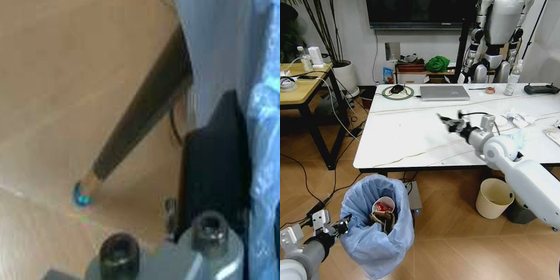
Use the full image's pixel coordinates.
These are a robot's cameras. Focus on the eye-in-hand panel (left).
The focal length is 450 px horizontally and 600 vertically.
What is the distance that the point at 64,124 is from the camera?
785mm

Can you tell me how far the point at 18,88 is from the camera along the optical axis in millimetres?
779

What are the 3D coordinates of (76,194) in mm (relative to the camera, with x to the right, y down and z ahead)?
(-98, 67, 759)

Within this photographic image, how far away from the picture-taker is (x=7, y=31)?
2.617 feet

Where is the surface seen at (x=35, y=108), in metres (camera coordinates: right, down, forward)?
(-0.169, -0.039, 0.778)

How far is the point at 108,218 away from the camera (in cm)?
76.8

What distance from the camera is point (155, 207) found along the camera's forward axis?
79.6cm

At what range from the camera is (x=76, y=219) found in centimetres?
75.3

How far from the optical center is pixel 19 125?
0.765 metres

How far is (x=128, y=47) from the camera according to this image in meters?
0.855

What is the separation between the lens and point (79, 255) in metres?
0.743

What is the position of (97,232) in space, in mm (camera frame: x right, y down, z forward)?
(-65, 114, 760)
